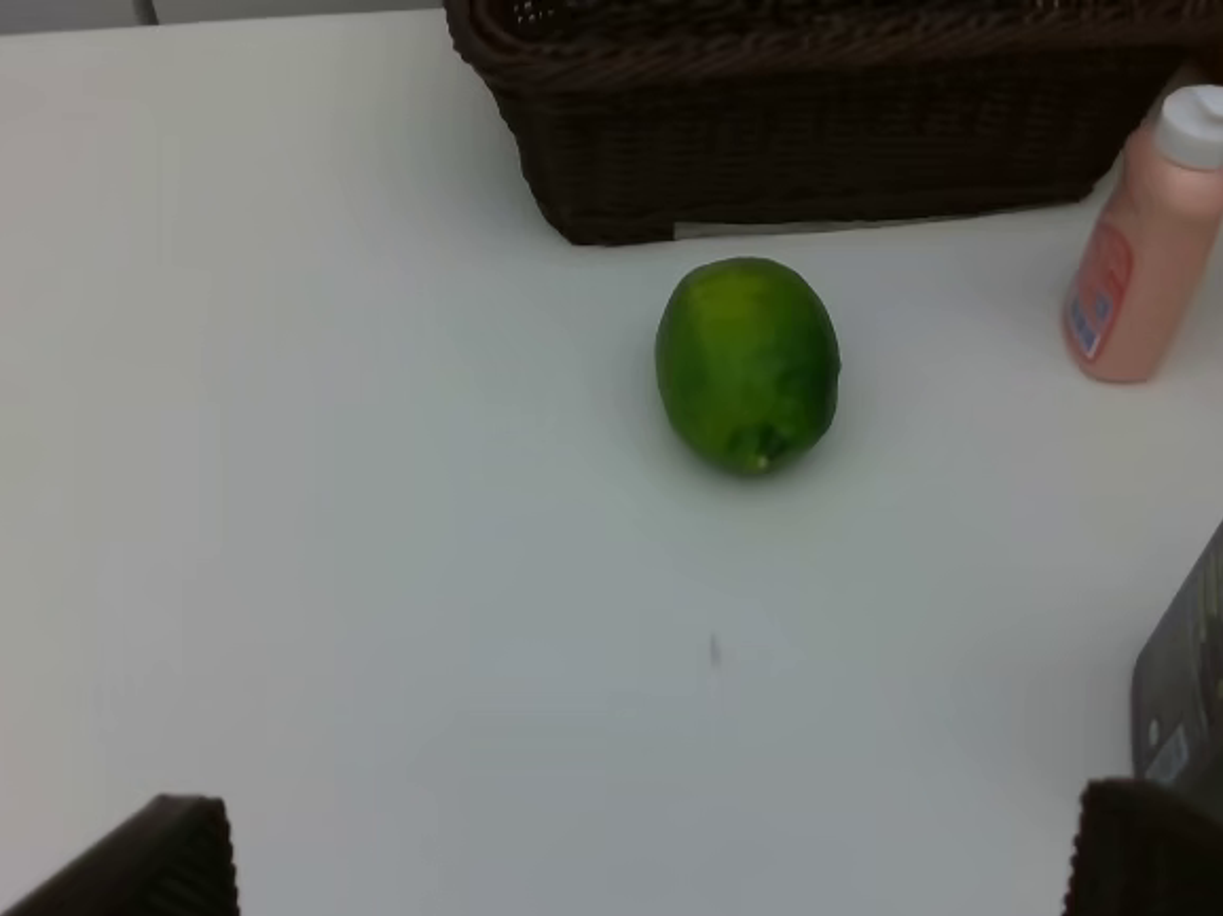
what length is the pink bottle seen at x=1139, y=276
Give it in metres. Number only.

0.110

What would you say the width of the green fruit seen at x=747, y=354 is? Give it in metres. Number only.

0.061

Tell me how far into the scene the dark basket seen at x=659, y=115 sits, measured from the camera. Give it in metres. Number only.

0.457

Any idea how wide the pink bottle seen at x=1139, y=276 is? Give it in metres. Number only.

0.036

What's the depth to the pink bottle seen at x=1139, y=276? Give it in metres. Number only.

0.437

